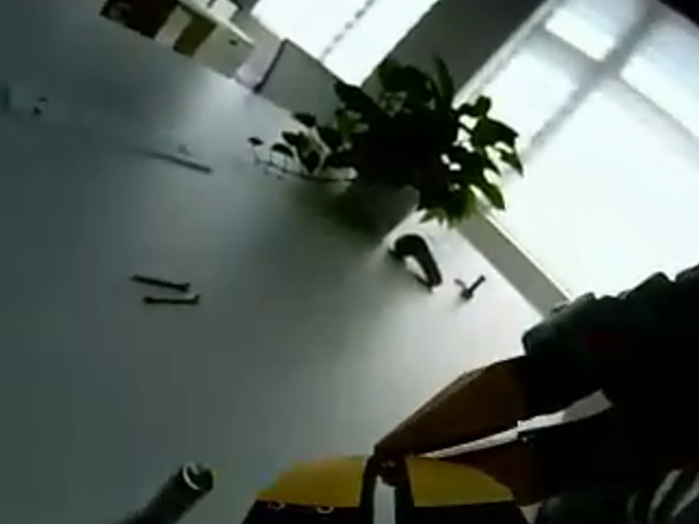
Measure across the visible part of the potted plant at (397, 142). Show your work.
True size ≈ 37.9 cm
Edge pixels: (337, 93), (478, 208)
Size in pixels = sqrt((478 - 337)^2 + (208 - 93)^2) = 182 px
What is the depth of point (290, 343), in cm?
39.0
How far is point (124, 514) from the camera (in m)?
0.163
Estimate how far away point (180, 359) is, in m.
0.277
